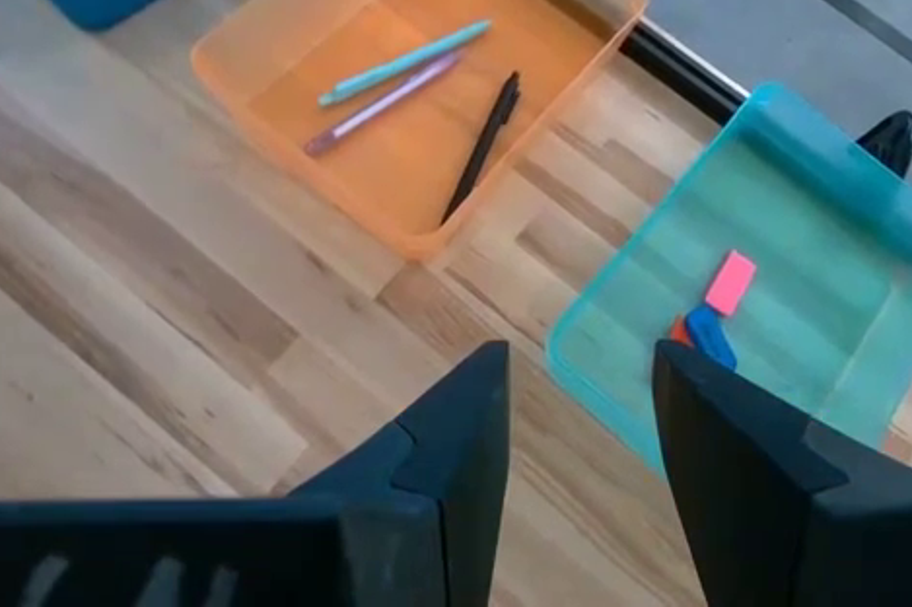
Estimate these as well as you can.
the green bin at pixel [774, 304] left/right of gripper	Right
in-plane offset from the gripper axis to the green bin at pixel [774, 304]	162 millimeters right, 134 millimeters down
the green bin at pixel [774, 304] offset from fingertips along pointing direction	316 millimeters
